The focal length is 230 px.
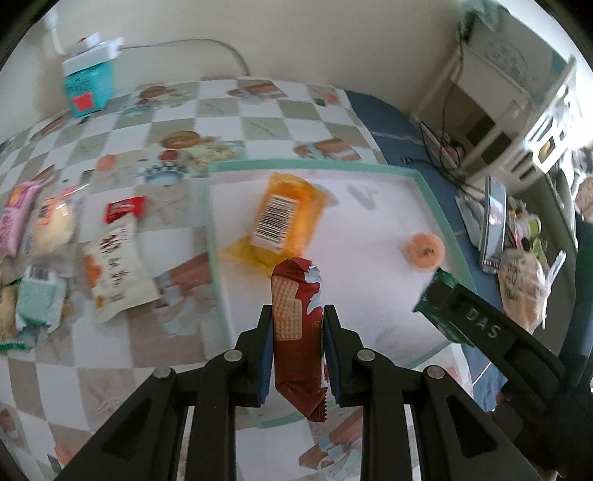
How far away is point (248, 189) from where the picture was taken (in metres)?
0.240

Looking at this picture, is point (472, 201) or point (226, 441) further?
point (472, 201)

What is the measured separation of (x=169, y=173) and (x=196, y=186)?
0.130 ft

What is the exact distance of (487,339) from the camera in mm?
70

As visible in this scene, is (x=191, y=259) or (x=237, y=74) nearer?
(x=191, y=259)

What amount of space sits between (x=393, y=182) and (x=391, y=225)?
8.3 centimetres

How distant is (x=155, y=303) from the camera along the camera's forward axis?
0.538 feet

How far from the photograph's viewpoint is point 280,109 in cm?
33.4

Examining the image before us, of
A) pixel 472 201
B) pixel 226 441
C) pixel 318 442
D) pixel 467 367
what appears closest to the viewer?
pixel 226 441

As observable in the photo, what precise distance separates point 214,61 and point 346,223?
0.387 metres

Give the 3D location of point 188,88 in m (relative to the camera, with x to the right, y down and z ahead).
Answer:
(-0.185, -0.267, 0.311)

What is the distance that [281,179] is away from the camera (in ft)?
0.692

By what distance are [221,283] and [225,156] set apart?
161 millimetres

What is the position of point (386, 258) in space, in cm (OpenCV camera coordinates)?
(10.1, 1.9, 24.8)

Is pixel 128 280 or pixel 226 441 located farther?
pixel 128 280

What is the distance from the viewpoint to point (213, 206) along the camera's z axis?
0.715 feet

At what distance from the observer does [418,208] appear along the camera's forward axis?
0.309 m

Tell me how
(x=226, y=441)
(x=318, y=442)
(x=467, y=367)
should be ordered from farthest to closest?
(x=467, y=367)
(x=318, y=442)
(x=226, y=441)

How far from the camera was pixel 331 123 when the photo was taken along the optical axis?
34.9 cm

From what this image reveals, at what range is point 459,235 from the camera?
0.322m

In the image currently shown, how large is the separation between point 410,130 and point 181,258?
1.703 ft

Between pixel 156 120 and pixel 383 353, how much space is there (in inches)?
16.08

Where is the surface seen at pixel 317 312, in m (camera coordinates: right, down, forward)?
(0.010, 0.034, 0.105)
